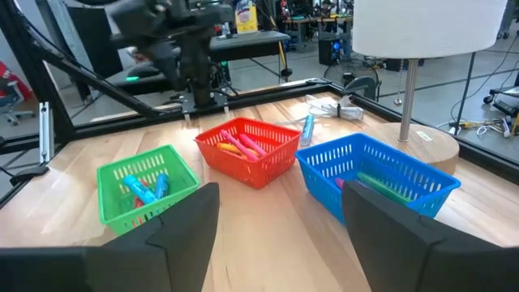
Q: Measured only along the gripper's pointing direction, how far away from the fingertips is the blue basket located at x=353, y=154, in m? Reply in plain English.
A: To be level with the blue basket located at x=353, y=154, the gripper must still advance 0.26 metres.
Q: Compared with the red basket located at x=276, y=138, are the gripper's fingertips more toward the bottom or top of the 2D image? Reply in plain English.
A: The gripper's fingertips are nearer the bottom of the 2D image than the red basket located at x=276, y=138.
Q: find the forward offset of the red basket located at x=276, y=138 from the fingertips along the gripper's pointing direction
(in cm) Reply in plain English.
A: Looking down the gripper's axis, the fingertips are behind the red basket located at x=276, y=138 by 33 centimetres.
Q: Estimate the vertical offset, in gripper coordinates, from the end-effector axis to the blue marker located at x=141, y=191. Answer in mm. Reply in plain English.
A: For the arm to point straight at the blue marker located at x=141, y=191, its up/down shift in the gripper's frame is 125 millimetres down.
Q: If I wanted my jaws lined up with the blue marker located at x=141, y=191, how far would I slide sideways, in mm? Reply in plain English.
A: With respect to the gripper tips, the lateral displacement of the blue marker located at x=141, y=191 is 168 millimetres to the left.
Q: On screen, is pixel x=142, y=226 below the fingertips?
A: Yes.
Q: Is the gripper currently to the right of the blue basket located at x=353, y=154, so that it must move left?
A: No.
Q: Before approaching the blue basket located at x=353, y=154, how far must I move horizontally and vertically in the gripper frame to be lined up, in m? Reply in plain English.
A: The sideways and vertical offset from the gripper's axis to the blue basket located at x=353, y=154 is 0.13 metres to the right and 0.09 metres down.
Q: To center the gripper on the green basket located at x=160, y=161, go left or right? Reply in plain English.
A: Relative to the gripper, the green basket located at x=160, y=161 is on the left.
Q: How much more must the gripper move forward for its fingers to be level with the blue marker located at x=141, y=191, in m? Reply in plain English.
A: The remaining forward travel before the fingers are even with the blue marker located at x=141, y=191 is 0.22 metres.
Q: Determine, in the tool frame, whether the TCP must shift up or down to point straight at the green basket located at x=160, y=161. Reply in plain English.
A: In the gripper's own frame, the vertical direction toward the green basket located at x=160, y=161 is down.
